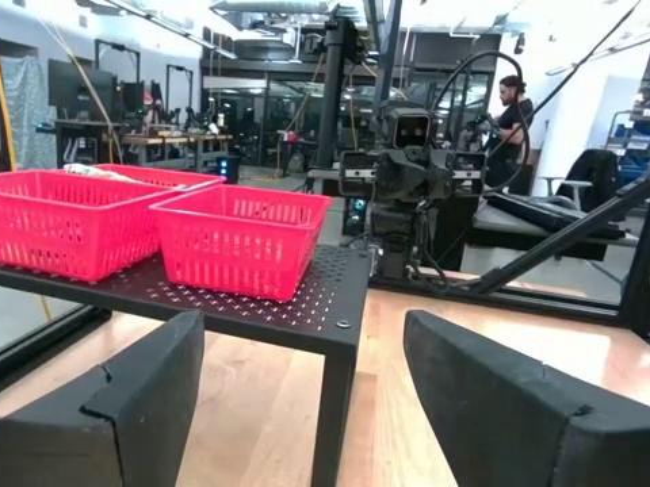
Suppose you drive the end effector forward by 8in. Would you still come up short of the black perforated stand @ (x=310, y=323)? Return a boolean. false
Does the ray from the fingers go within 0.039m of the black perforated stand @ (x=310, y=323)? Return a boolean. false
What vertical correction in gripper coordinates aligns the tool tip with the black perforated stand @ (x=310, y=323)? down: 3.2in
